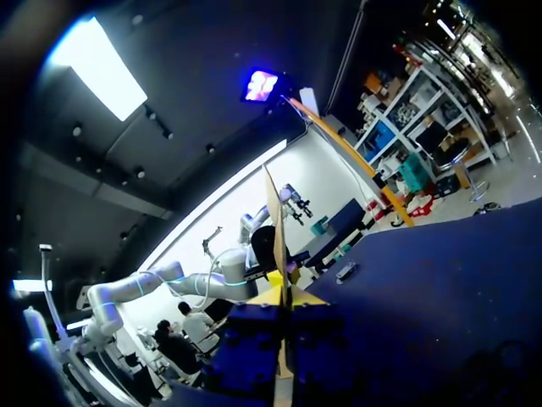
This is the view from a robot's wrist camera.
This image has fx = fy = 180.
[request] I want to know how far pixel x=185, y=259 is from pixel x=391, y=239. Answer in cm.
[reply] 365.4
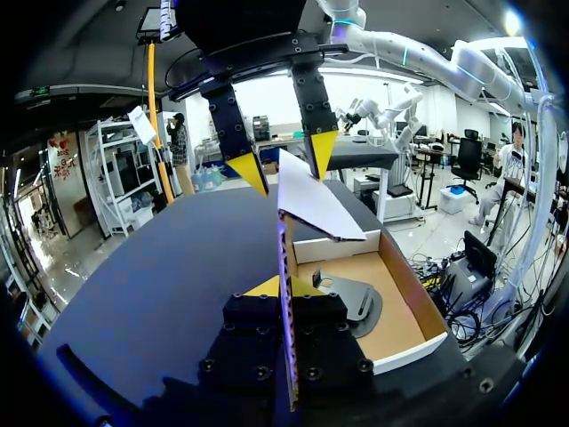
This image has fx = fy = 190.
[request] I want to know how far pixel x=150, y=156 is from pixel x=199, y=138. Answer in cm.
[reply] 181.3
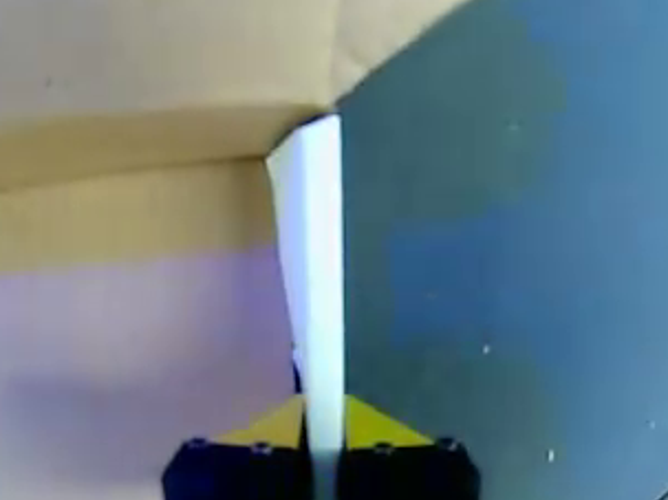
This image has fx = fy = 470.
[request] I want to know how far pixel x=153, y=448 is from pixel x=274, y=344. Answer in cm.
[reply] 4.0
